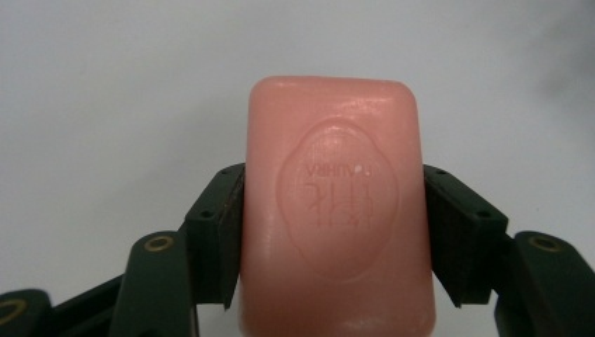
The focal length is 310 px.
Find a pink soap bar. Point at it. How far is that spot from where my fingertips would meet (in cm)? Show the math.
Where the fingertips would meet: at (323, 188), depth: about 11.4 cm
Pink soap bar: at (336, 277), depth: about 7.1 cm
Ahead = object depth - fingertip depth = 7.1 - 11.4 = -4.3 cm
Right of the fingertips: about -0.1 cm
Down from the fingertips: about 1.8 cm
Straight-line distance = sqrt(ahead^2 + right^2 + down^2) = sqrt((-4.3)^2 + (-0.1)^2 + 1.8^2) = 4.7 cm
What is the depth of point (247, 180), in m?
0.079
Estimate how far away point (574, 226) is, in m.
0.155
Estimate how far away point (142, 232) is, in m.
0.141
